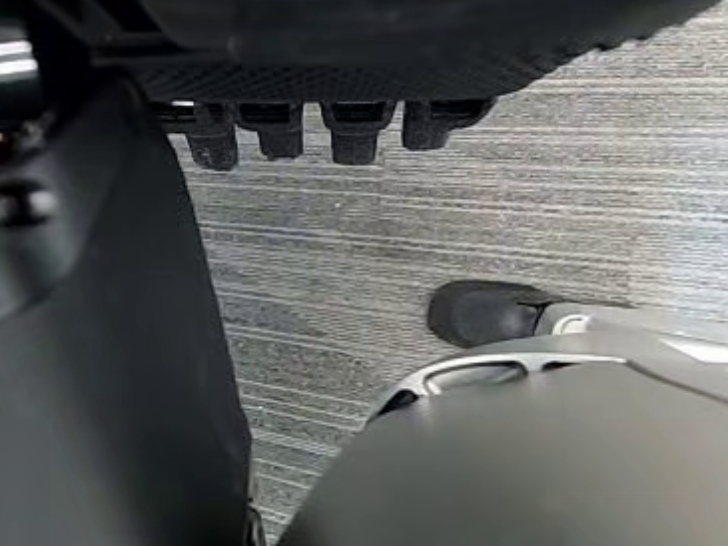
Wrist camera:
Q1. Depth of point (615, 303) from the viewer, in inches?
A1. 22.7 in

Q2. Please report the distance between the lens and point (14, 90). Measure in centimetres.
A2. 5.1 cm

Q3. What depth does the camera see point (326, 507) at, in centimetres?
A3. 8.9 cm

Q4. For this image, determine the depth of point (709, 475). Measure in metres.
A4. 0.118 m

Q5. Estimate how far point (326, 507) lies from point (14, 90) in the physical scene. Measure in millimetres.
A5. 68 mm

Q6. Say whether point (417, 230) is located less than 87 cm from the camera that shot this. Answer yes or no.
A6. yes

